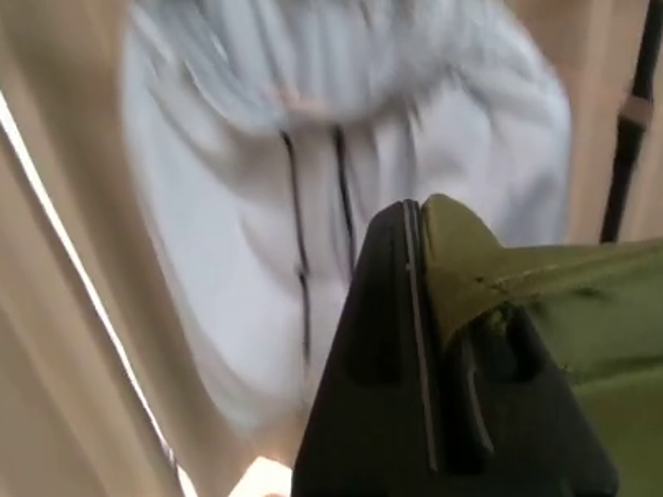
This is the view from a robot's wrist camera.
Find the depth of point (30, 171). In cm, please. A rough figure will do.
53
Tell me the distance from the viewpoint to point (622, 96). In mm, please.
679
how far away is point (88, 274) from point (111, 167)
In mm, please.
127
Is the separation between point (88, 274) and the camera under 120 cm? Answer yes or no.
yes
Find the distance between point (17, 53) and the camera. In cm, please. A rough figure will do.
48
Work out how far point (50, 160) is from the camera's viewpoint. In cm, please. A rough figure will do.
54
